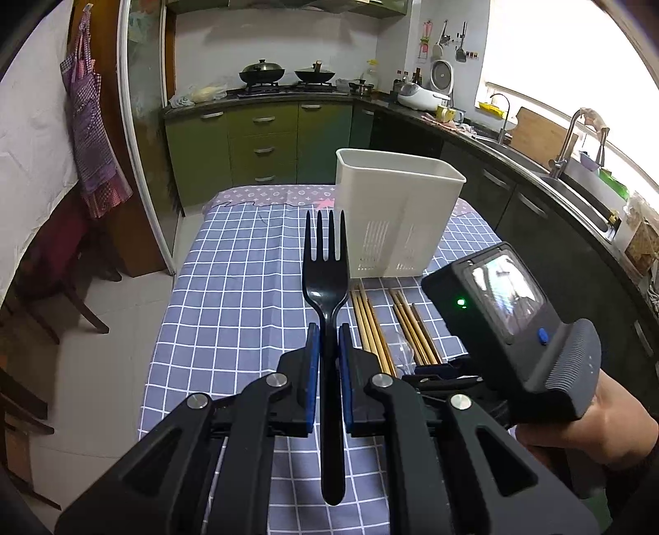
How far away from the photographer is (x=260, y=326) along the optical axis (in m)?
0.278

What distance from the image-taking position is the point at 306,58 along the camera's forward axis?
1.556 meters

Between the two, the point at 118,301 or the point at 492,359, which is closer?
the point at 492,359

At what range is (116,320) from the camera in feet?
3.261

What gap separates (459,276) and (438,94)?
5.534 feet

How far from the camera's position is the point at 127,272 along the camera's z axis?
119.6 centimetres

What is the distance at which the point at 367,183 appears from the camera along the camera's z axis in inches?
9.35

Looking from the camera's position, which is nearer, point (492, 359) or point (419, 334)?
point (492, 359)

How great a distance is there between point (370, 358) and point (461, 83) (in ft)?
6.178

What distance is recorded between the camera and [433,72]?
4.089 feet

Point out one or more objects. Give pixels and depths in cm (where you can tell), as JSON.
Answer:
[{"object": "table", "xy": [231, 288], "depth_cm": 31.5}, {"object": "white slotted utensil holder", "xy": [396, 214], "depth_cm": 26.8}, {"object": "apron", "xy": [93, 136]}, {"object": "sink", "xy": [580, 202]}, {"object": "black plastic fork", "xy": [325, 284], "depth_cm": 13.9}]

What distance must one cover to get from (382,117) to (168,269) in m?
1.509

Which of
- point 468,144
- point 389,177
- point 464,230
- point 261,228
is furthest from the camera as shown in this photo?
point 468,144

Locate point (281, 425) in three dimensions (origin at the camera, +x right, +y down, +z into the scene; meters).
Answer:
(-0.013, 0.045, 0.063)

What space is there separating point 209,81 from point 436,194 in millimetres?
2080

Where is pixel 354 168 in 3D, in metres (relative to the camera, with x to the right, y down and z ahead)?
(0.026, -0.096, 0.226)

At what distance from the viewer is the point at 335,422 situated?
3.30 inches

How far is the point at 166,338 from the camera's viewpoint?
0.817ft
